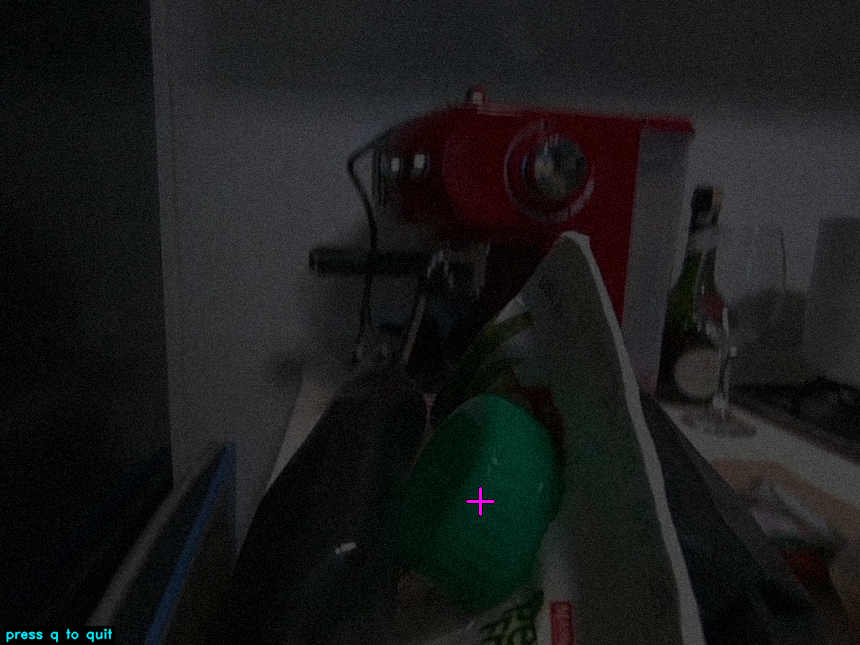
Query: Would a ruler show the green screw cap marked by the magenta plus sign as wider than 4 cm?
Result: nope
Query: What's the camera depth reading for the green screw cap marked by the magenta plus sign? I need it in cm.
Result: 7.3 cm
